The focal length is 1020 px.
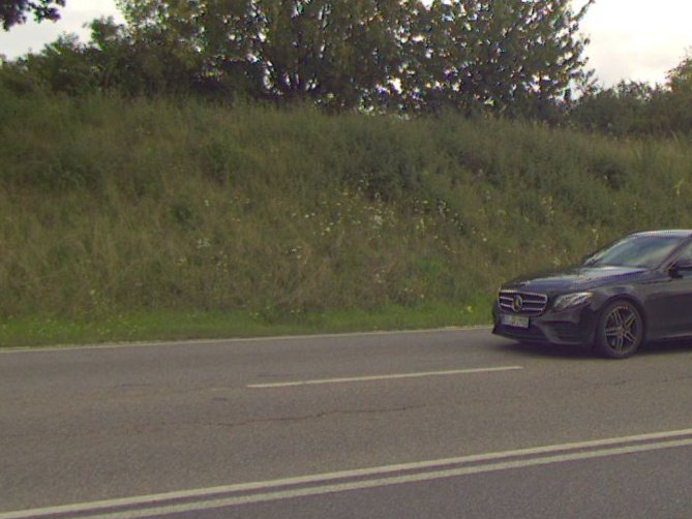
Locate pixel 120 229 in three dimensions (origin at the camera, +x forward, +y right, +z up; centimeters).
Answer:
(1809, -391, 52)

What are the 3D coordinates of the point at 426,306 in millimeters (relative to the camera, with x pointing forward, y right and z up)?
(17136, 1379, -755)

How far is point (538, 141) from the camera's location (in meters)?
24.5

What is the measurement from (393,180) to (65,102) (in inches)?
283

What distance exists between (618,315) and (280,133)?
12082mm

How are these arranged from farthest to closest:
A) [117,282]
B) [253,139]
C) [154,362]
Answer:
[253,139]
[117,282]
[154,362]

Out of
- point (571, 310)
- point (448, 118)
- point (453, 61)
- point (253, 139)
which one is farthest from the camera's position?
point (453, 61)

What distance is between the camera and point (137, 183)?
19730 millimetres

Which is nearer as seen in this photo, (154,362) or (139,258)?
(154,362)

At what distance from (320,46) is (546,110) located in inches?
291

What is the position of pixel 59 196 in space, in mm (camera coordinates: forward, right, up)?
(18796, -5167, 1102)

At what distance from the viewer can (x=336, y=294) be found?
1792cm

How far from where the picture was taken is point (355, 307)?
1743 cm

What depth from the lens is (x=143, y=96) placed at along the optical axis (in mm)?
22541

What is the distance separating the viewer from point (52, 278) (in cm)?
1635

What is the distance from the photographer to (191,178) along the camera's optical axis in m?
19.3

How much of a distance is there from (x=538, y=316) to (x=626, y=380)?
301cm

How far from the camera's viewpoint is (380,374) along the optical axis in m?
9.68

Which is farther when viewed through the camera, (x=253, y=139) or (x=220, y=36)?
(x=220, y=36)

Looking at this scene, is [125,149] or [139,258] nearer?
[139,258]

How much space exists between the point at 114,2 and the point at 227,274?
12601 mm

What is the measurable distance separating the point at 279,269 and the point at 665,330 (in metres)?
7.94

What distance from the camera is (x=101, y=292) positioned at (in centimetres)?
1648
